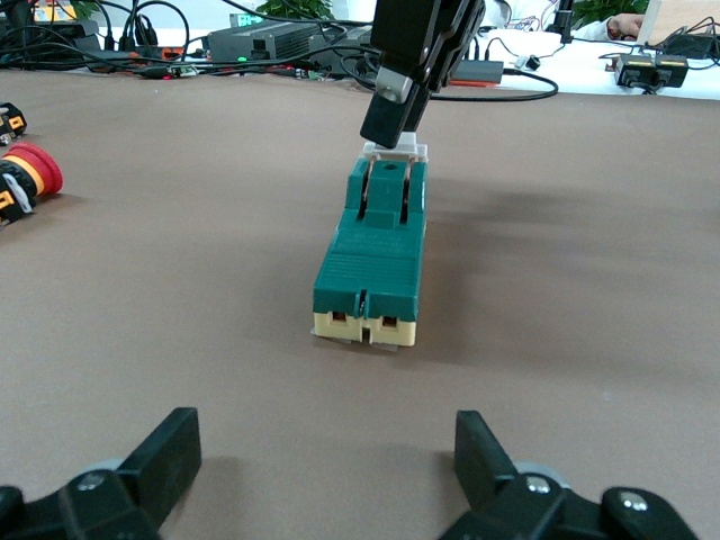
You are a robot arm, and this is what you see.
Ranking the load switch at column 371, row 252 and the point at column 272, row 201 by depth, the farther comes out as the point at column 272, row 201.
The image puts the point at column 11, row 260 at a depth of 248 mm.
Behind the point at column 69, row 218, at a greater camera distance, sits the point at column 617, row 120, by 189 mm.
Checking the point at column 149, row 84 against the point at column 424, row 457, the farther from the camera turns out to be the point at column 149, row 84.
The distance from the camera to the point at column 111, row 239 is 267 mm.
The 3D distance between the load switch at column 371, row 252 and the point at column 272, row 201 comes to 133 mm.
